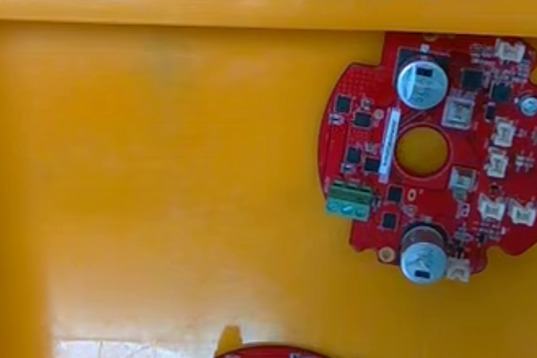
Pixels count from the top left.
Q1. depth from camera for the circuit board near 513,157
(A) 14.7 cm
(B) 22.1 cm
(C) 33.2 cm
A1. B

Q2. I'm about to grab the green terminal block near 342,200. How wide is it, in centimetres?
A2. 1.1 cm

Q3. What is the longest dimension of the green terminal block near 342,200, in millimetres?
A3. 16 mm

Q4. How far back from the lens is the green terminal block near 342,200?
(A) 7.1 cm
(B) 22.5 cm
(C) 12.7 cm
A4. B

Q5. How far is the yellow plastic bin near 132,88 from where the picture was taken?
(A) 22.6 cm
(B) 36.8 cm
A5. A

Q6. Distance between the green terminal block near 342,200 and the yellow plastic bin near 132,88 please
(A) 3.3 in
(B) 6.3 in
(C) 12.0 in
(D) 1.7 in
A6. A

